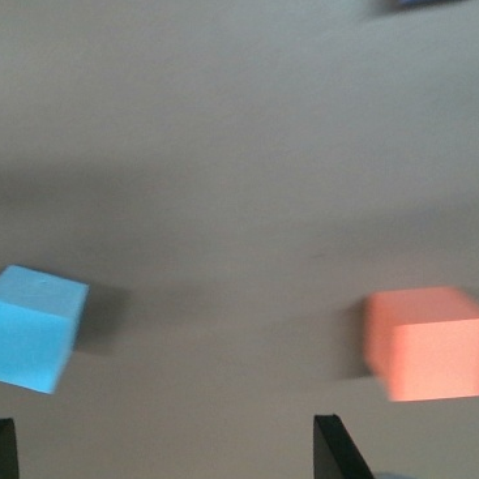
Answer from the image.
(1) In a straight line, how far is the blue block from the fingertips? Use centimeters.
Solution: 18.3 cm
